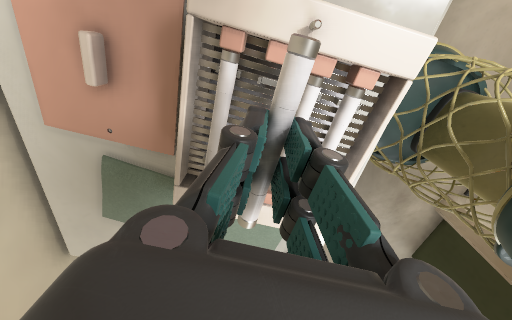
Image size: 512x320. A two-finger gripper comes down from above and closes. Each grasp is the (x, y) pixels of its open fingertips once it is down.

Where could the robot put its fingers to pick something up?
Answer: [[80, 56], [118, 57]]

